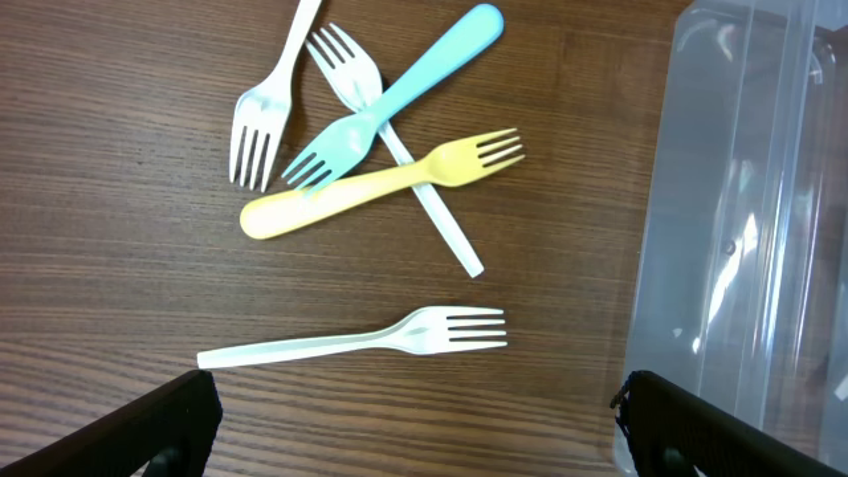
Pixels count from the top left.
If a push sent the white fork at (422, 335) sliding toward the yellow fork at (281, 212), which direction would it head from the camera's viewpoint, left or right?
left
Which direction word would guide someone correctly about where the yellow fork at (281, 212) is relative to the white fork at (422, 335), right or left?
left
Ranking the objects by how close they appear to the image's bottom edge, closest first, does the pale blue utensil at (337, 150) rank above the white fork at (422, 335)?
no
